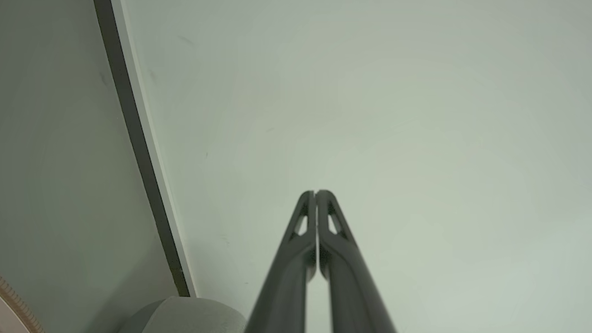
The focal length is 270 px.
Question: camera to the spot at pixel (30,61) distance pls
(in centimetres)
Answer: 47.3 cm

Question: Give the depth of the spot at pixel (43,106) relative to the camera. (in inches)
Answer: 19.7 in

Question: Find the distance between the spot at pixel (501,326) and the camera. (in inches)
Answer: 36.1 in

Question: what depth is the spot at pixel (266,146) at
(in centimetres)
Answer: 70.8 cm

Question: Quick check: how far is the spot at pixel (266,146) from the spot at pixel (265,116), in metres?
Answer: 0.080 m

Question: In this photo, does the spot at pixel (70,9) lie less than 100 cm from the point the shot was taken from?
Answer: Yes

